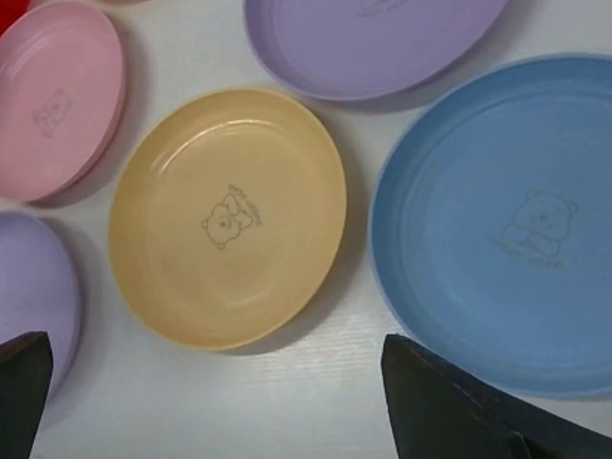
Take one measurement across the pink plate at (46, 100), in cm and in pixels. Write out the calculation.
Real span ~ 20.0 cm
Opposite edges: (0, 195), (93, 8)
Span in pixels = sqrt((93 - 0)**2 + (195 - 8)**2) = 209 px
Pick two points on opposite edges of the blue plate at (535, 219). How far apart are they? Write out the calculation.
Real span ~ 19.8 cm
Opposite edges: (534, 60), (534, 392)
Span in pixels = 392 - 60 = 332 px
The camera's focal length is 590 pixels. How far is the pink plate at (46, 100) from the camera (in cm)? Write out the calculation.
Distance from the camera = focal length * real span / span in pixels = 590 * 20.0 / 209 = 56.5 cm
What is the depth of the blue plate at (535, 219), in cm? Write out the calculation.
Distance from the camera = focal length * real span / span in pixels = 590 * 19.8 / 332 = 35.2 cm
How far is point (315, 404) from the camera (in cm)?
39.6
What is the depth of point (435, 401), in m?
0.109
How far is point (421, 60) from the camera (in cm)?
40.1
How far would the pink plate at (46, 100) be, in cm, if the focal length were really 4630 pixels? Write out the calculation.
Distance from the camera = focal length * real span / span in pixels = 4630 * 20.0 / 209 = 443.1 cm
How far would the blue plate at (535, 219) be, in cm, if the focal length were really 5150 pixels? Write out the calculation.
Distance from the camera = focal length * real span / span in pixels = 5150 * 19.8 / 332 = 307.1 cm
